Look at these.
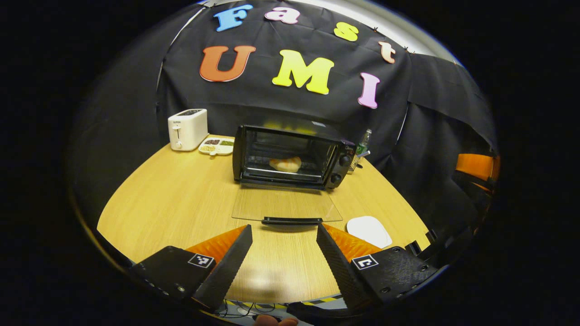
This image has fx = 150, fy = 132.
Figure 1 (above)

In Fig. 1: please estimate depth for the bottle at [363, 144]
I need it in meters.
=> 0.631 metres
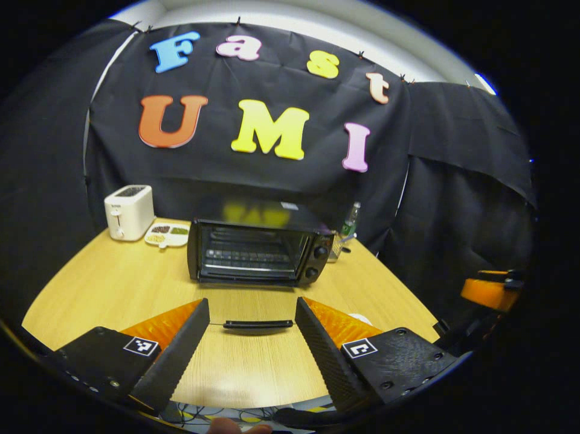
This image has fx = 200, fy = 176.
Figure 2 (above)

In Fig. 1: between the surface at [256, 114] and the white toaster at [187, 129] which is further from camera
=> the surface at [256, 114]
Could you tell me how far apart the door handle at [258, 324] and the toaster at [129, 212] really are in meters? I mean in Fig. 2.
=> 0.485 metres
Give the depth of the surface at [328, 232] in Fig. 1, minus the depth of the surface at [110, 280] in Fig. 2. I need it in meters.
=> -0.153 metres
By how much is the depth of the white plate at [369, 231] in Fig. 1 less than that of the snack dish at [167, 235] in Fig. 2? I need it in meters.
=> 0.232 metres
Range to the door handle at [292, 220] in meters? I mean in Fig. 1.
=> 0.266 metres
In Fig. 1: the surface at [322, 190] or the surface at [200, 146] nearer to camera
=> the surface at [322, 190]
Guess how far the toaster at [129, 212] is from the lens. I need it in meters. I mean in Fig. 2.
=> 0.411 metres
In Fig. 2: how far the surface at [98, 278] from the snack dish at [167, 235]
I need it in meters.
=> 0.284 metres
